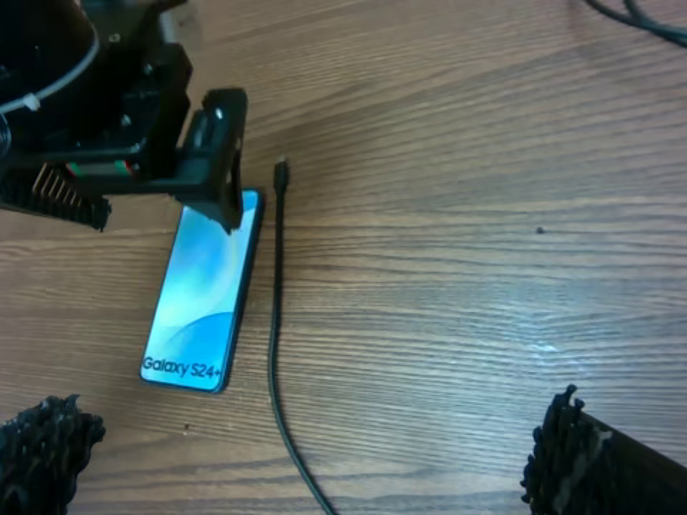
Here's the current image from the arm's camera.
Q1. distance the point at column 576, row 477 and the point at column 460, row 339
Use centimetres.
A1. approx. 20.2 centimetres

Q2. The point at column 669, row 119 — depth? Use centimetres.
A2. approx. 29.4 centimetres

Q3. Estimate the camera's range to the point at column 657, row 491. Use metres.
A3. approx. 0.067 metres

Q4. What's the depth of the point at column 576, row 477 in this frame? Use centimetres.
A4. approx. 8.6 centimetres

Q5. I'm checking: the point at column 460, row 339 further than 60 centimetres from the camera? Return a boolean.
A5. false

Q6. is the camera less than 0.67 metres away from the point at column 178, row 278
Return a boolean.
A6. true

